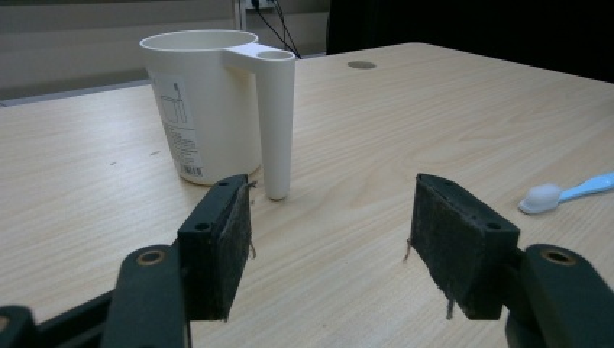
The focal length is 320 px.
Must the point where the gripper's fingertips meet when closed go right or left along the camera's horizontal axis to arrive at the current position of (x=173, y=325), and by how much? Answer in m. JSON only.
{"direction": "left", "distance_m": 0.031}

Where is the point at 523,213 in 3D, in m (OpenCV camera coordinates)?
(0.150, 0.027, 0.216)

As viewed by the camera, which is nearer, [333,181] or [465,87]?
[333,181]

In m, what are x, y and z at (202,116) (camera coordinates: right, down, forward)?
(-0.067, -0.037, 0.201)

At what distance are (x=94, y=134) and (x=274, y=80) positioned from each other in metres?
0.23

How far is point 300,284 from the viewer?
164 millimetres

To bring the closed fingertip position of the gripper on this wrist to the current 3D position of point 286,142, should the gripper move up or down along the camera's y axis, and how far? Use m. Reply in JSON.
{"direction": "up", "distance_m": 0.027}

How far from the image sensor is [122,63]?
1.39 metres

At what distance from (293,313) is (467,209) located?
10.4 cm

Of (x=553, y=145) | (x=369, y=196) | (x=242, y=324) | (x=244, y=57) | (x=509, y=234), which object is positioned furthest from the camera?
(x=553, y=145)

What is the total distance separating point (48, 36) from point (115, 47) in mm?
221

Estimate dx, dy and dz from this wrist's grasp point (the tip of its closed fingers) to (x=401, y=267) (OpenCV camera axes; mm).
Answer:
(43, 45, 62)

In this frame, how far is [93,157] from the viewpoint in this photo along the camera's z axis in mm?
267

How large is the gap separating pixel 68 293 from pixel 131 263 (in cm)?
13.0

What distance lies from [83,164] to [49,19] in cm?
135.1

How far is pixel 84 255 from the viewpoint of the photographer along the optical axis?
177mm

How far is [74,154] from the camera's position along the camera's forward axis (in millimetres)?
272

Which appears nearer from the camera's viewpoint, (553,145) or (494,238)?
(494,238)

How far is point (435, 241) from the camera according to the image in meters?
0.09

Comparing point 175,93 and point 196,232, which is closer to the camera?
point 196,232

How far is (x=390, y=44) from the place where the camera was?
1.47 metres

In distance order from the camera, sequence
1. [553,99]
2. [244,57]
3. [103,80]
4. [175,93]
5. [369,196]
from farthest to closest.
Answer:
[103,80] → [553,99] → [369,196] → [175,93] → [244,57]

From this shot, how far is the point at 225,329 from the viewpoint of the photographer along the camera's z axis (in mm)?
144

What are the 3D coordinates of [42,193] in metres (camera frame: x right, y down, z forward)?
(-0.190, 0.014, 0.225)

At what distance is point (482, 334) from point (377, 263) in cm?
5.8

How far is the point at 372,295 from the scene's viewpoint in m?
0.16

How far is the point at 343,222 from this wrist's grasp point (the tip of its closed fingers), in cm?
9.6
